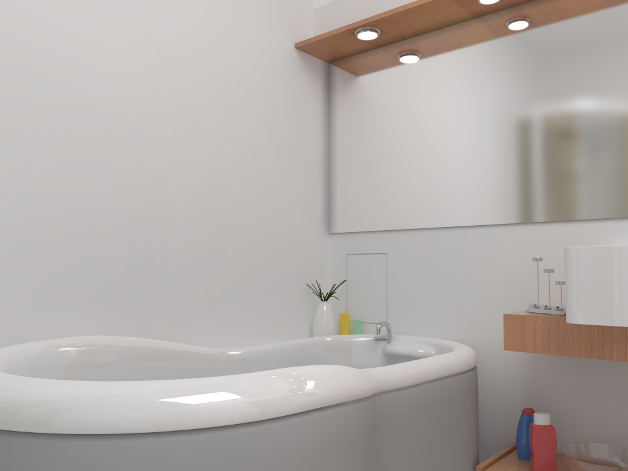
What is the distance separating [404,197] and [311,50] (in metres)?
0.86

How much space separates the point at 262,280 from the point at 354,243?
0.53 metres

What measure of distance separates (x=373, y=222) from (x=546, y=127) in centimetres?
88

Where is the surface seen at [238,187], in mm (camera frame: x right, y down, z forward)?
(-321, -203, 2366)

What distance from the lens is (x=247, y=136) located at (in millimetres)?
2418

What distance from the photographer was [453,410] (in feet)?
6.01

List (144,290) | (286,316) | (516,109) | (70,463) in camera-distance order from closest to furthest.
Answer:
(70,463), (144,290), (516,109), (286,316)

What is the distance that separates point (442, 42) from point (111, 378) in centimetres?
191

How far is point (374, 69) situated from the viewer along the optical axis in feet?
8.83

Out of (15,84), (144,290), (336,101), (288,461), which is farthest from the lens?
(336,101)

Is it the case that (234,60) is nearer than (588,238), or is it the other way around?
(588,238)

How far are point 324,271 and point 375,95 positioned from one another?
897mm

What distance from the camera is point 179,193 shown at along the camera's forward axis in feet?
6.99

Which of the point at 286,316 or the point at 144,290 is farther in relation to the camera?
the point at 286,316

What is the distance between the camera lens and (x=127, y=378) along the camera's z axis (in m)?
1.76

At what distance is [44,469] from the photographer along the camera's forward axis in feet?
3.06

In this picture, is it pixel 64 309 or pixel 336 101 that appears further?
pixel 336 101

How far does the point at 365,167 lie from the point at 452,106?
507 mm

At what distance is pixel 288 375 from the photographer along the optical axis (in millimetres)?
1112

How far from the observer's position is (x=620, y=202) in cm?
197

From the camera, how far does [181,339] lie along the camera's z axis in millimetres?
2114

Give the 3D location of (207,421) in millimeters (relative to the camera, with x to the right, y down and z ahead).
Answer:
(-185, 325, 969)

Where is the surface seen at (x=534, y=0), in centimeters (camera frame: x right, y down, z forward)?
(88, -93, 220)
